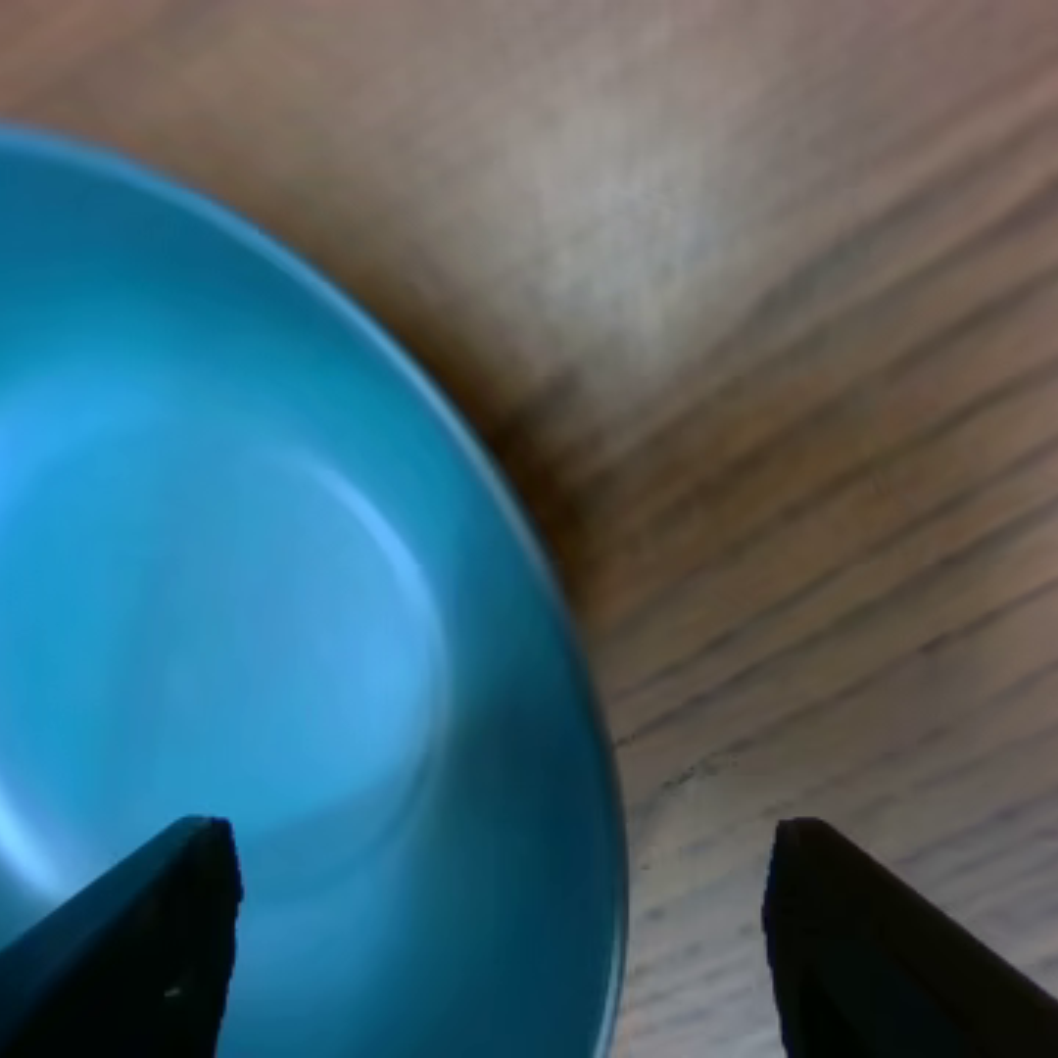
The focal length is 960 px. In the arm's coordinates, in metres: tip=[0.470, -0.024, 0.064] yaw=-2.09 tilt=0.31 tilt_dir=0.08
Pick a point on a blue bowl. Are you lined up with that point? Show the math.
Blue bowl: at (54, 568)
Where the gripper would land: (557, 671)
Gap right in the picture ≈ -0.098 m
Gap up in the picture ≈ 0.011 m
Picture right, in the arm's axes = (cos(yaw), sin(yaw)) = (cos(-2.09), sin(-2.09)) = (-0.496, -0.868)
Picture up, in the arm's axes = (-sin(yaw), cos(yaw)) = (0.868, -0.496)
Move = gap right × picture right + gap up × picture up = -0.098 × (-0.496, -0.868) + 0.011 × (0.868, -0.496) = (0.058, 0.080) m
New position = tip + move = (0.470, -0.024) + (0.058, 0.080) = (0.528, 0.056) m
Distance to move = √(0.058² + 0.080²) = 0.099 m
Lined up (within 0.02 m)? 0.099 ≥ 0.02, so no
